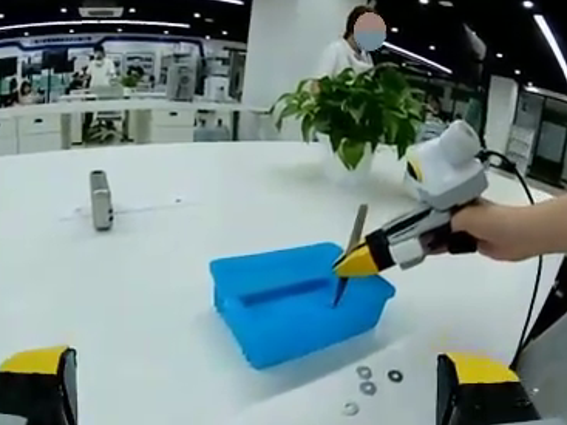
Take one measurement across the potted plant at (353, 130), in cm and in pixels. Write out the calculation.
Actual size: about 25.5 cm
Edges: (339, 74), (364, 170)
Size in the image = sqrt((364 - 339)^2 + (170 - 74)^2) = 99 px
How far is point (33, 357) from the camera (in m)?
0.079
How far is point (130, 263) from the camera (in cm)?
40.0
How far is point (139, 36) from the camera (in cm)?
477.1
